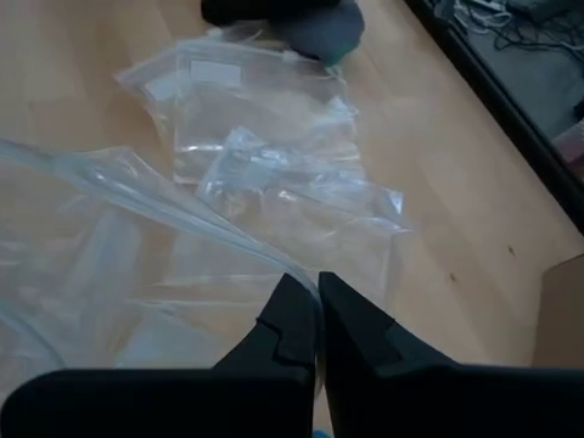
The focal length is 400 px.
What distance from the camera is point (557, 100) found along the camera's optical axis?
1797 mm

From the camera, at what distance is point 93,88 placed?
0.314 meters

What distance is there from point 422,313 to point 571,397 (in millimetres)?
280

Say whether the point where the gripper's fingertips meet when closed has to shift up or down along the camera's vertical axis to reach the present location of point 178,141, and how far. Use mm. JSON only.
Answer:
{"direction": "up", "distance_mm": 81}

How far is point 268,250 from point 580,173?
0.958m

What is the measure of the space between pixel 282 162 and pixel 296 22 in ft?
0.484

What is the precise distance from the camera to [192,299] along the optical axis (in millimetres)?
260

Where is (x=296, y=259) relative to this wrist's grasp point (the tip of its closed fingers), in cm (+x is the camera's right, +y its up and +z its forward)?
(-0.2, -1.1, 18.3)

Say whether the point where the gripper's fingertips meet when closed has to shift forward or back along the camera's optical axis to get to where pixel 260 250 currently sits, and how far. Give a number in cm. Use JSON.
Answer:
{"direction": "forward", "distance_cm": 17.4}

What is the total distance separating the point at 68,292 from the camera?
240 mm

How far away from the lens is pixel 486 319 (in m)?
0.314

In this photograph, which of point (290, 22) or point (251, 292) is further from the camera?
point (290, 22)

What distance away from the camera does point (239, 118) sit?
0.339 meters

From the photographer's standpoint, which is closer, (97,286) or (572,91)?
(97,286)

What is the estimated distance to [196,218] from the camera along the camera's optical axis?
11.30 inches

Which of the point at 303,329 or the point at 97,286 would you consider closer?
the point at 303,329

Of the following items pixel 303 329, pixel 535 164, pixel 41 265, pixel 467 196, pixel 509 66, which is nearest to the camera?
pixel 303 329

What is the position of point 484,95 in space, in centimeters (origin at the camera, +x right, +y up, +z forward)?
(20.8, 13.3, 43.7)

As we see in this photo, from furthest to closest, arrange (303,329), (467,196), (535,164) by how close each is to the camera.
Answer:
(535,164) > (467,196) > (303,329)

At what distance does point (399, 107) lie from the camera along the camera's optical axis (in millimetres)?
400

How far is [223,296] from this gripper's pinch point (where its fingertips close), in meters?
0.169

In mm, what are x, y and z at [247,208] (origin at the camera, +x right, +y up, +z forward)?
(-34, 8, 302)

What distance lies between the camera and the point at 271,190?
1.033ft

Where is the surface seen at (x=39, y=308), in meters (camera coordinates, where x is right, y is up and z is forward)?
(-0.154, -0.055, 0.232)

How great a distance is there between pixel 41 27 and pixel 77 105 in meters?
0.092

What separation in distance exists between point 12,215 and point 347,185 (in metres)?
0.248

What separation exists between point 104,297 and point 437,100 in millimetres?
367
